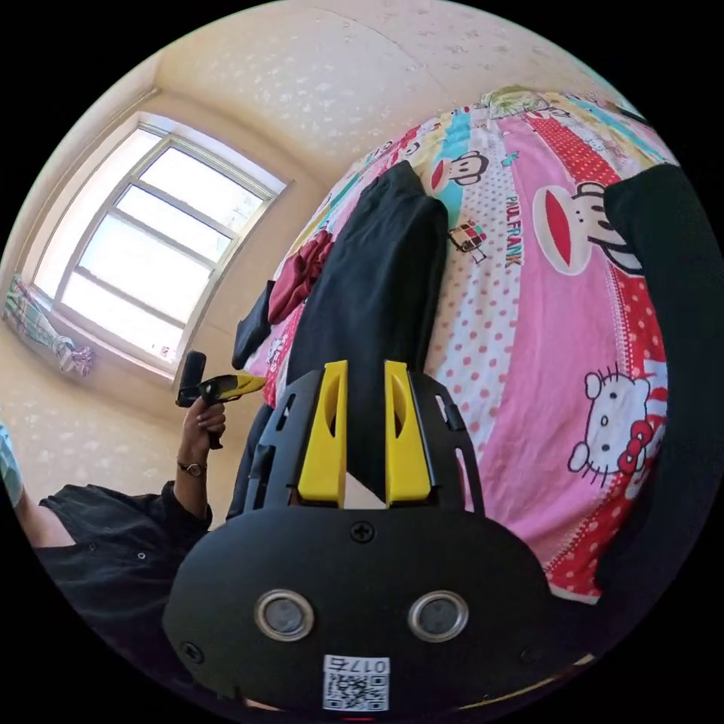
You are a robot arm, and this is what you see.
Relative to the camera, is the spot at pixel (271, 271) nearer than the pants seen at (376, 286)?
nope

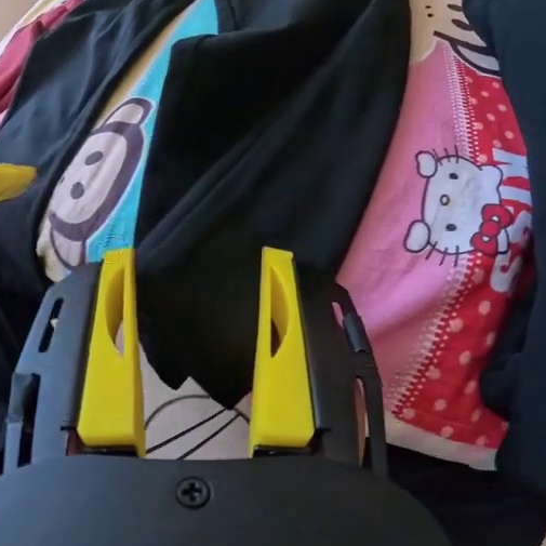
Relative to the camera, is the spot at pixel (388, 47) nearer than the red cloth seen at (9, 66)?
yep

